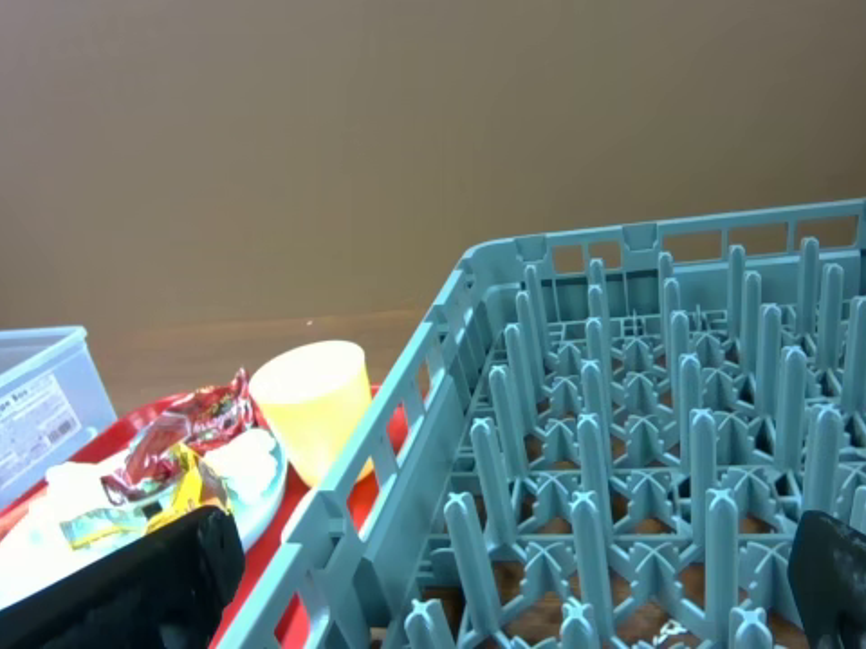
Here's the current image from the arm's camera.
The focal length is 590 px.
How far left/right must the TCP travel to sit in line with the plate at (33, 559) (cm)? Reply in plain English.
I'd say 30.2cm left.
the depth at the plate (cm)? Reply in plain English.
Roughly 36.5cm.
